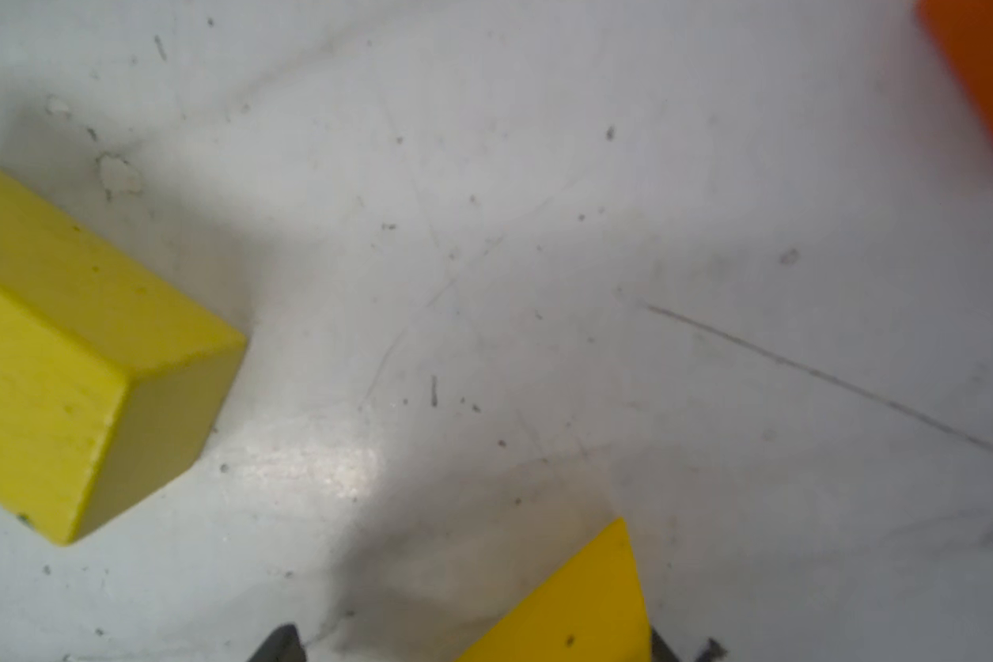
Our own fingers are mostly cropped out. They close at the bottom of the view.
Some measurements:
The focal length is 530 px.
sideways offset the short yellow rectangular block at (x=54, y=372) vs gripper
0.056 meters to the left
